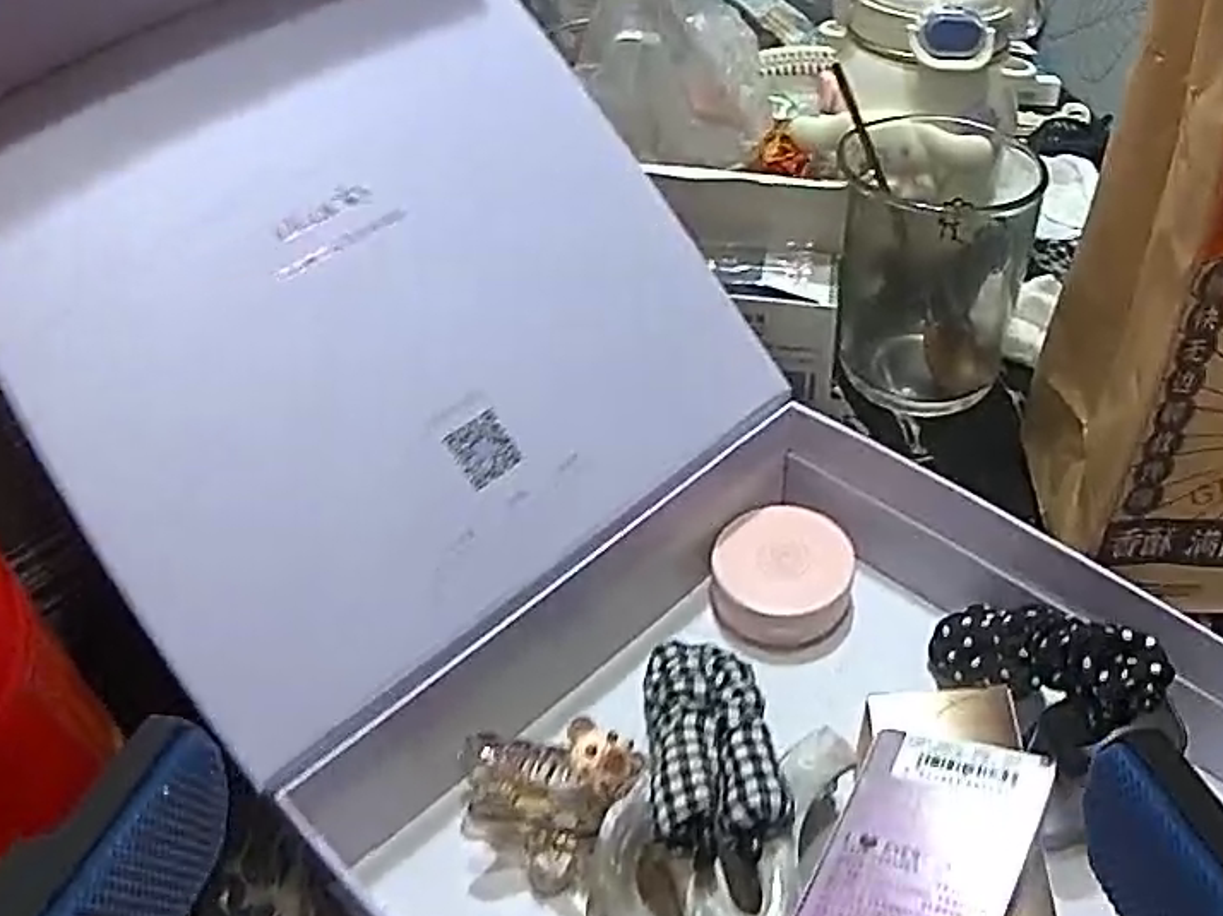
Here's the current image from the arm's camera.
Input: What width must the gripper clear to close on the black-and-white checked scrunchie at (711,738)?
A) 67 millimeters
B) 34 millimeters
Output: B
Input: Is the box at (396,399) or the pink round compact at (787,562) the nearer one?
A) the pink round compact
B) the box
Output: B
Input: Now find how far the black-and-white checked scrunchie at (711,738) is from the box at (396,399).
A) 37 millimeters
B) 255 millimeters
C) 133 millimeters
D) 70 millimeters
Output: C
